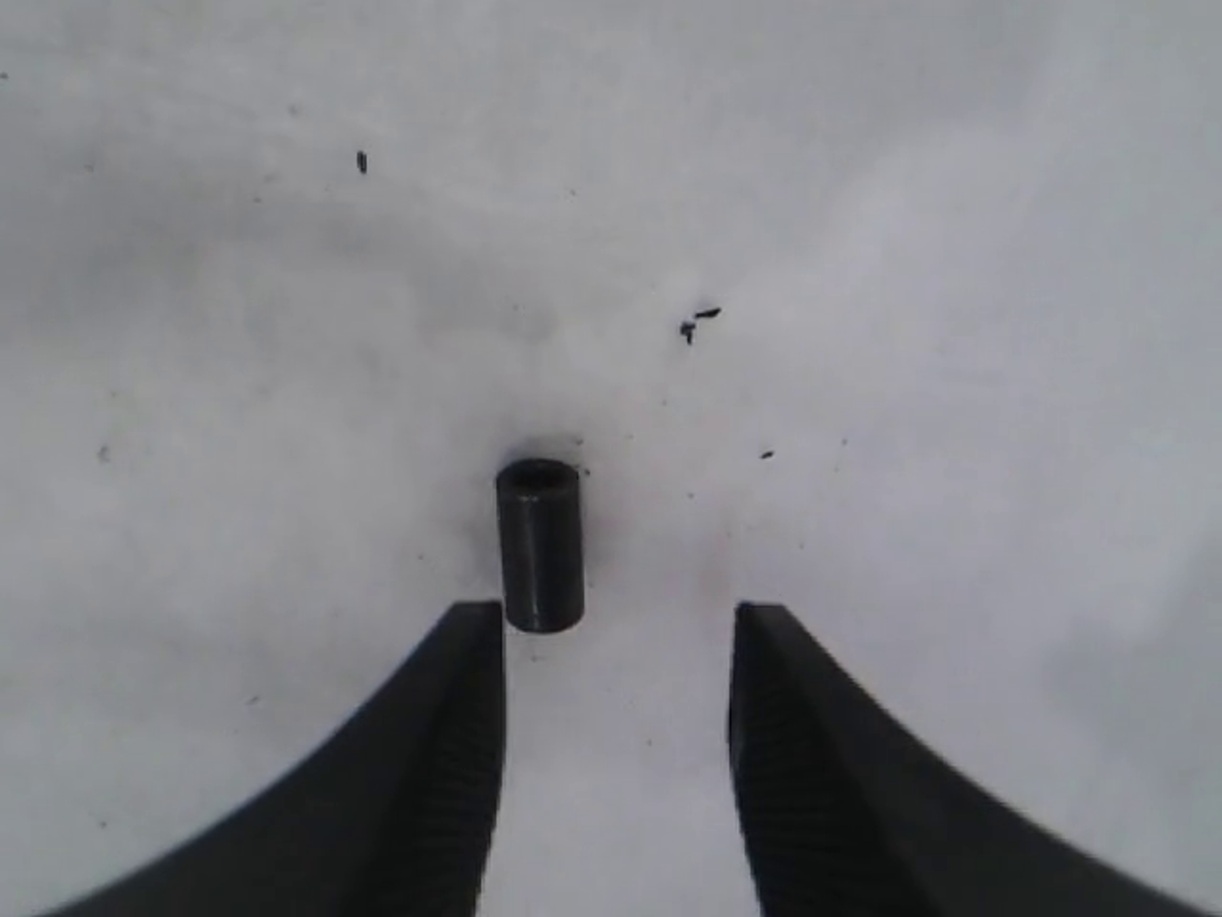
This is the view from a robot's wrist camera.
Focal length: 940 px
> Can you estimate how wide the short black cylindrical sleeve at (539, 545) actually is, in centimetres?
1.7 cm
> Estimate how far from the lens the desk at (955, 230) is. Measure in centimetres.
22.1 cm
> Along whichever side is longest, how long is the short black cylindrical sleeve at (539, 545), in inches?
1.5 in
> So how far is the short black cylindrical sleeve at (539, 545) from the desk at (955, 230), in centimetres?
12.1 cm
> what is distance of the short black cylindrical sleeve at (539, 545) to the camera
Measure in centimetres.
19.0 cm
